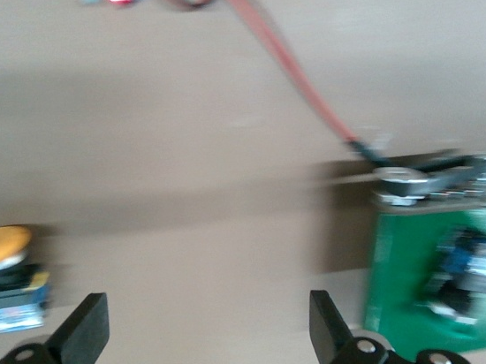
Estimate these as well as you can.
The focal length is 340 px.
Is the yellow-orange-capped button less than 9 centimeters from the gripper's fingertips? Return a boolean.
false
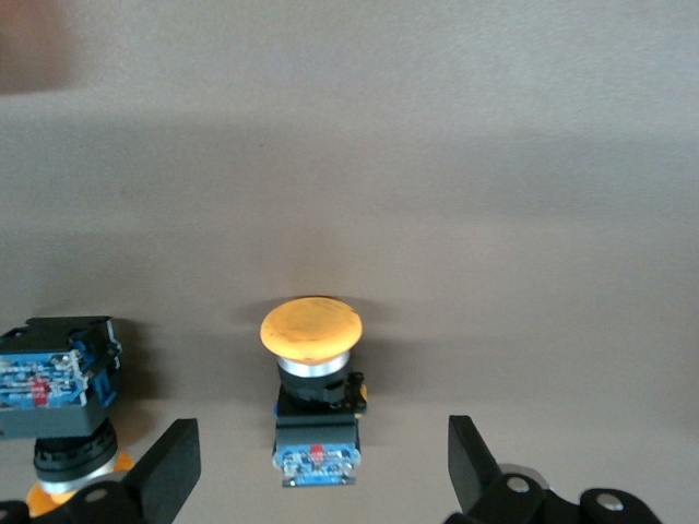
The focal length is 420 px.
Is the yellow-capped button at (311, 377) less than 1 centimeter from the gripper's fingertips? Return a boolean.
false
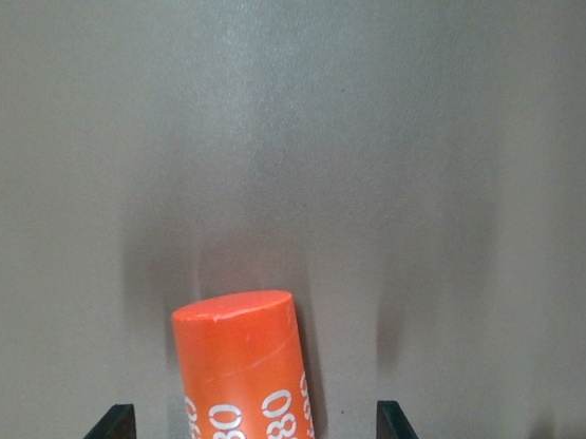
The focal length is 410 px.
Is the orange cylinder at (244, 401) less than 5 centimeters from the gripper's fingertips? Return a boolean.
true
